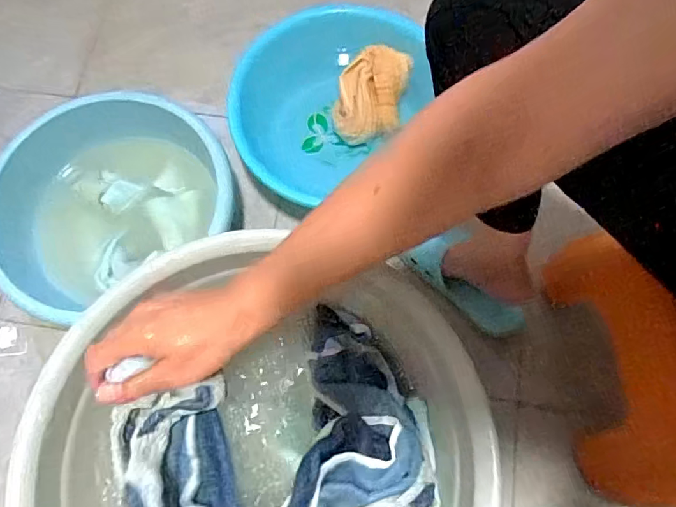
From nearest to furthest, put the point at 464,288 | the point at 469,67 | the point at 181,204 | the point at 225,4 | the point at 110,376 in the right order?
the point at 110,376 → the point at 469,67 → the point at 464,288 → the point at 181,204 → the point at 225,4

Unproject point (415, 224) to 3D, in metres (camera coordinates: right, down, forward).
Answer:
(0.047, -0.018, 0.298)

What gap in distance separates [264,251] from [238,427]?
0.148 m

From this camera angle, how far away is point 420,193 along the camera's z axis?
28.9cm

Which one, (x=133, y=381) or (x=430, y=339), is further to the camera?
(x=430, y=339)

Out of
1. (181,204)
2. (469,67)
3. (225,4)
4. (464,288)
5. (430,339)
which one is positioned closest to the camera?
(430,339)

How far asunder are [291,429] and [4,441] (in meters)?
0.506

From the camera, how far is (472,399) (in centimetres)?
36.6

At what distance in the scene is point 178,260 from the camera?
38.4 centimetres

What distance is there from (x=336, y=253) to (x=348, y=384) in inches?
5.82

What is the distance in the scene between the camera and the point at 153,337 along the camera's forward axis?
1.118 ft

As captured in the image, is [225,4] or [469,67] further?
[225,4]

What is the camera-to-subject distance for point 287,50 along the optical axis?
28.81 inches

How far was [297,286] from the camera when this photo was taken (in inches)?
12.95

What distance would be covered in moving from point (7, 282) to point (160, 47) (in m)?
0.454

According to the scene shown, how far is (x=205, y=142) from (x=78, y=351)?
40.8 centimetres

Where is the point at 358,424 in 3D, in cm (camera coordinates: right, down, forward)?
(1.7, 13.8, 39.4)

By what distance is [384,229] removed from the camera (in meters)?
0.302

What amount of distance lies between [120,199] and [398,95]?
1.427ft

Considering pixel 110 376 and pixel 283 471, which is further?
pixel 283 471

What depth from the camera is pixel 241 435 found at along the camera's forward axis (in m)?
0.404

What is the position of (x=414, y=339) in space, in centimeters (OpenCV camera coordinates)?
(6.2, 7.0, 39.8)

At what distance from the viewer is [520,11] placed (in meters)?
0.399
